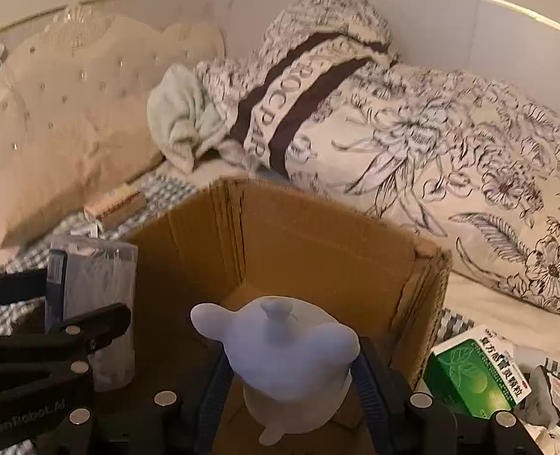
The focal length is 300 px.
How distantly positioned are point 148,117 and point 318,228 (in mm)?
558

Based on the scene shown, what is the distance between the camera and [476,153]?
36.8 cm

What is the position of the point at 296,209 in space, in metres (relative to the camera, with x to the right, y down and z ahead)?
(0.015, -0.017, 0.275)

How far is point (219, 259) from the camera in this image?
325 millimetres

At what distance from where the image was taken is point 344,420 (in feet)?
0.753

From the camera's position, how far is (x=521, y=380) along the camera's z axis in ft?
0.584

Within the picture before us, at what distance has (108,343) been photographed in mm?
121

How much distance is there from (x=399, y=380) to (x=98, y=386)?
16.2cm

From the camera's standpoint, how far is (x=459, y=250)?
0.365 m

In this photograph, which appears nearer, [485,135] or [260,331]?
[260,331]

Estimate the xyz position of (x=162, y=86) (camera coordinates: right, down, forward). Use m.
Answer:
(-0.299, -0.366, 0.668)

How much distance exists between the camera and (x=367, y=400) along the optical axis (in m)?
0.080

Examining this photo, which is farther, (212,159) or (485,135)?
(212,159)

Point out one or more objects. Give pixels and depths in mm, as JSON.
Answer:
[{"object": "green box", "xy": [474, 371], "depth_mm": 195}, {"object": "floral duvet", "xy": [513, 181], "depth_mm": 339}, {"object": "white rounded figurine", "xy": [289, 361], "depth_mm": 87}]

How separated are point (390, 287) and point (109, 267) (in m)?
0.222

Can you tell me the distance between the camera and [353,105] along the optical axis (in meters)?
0.427

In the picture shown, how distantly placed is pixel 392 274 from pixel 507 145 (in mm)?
354

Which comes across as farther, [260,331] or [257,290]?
[257,290]
